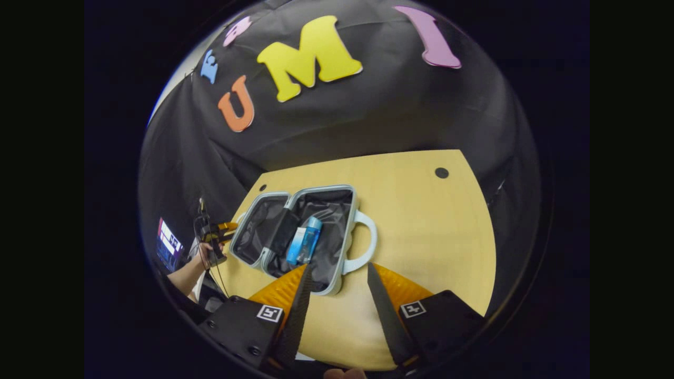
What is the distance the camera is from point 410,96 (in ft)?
1.56

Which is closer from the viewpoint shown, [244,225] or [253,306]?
[253,306]

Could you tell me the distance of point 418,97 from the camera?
0.47 metres

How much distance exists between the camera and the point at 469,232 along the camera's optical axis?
1.176 feet

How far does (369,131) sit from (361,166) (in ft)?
0.58

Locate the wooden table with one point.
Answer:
(422, 220)

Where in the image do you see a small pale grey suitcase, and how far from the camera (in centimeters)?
(290, 230), 53.9 centimeters

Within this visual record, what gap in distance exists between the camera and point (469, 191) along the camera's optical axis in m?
0.43

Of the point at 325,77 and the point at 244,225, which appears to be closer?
the point at 325,77

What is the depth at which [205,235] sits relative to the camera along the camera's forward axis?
449mm

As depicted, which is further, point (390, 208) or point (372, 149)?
point (372, 149)

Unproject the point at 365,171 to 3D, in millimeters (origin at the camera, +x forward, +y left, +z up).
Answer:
(672, -125, 152)

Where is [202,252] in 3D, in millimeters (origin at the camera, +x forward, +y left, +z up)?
(432, 441, -179)

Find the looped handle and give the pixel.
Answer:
(364, 236)

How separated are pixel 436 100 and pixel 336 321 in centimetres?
87.3

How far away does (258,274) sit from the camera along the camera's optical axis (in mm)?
524

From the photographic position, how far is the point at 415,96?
1.543 feet

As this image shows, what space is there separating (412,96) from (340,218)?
0.57m

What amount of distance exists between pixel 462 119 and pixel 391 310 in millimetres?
784

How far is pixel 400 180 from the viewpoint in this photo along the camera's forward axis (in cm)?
57.2

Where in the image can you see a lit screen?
[168, 245]
